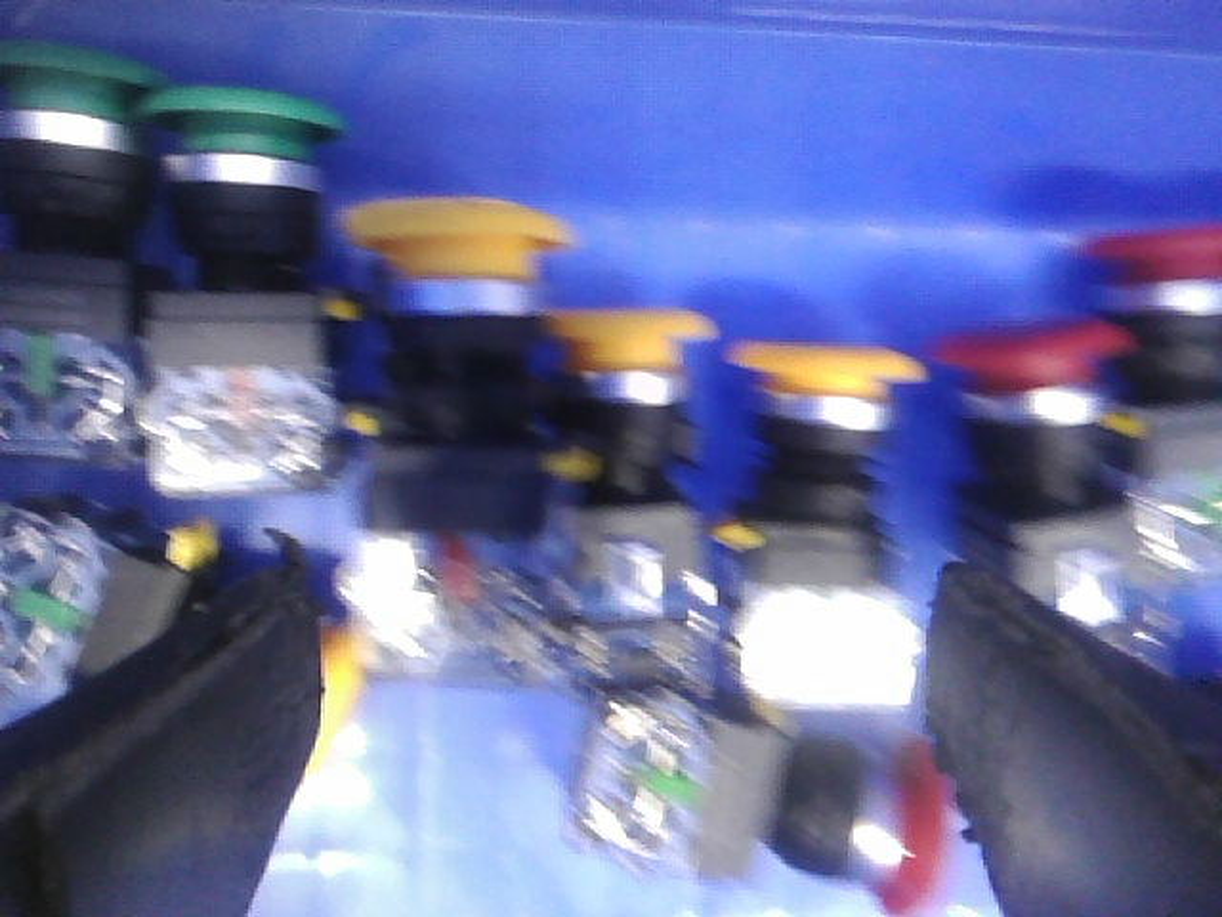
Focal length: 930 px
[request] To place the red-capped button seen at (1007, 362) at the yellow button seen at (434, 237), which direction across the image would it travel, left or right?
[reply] left
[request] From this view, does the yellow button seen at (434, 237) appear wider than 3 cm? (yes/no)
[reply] no
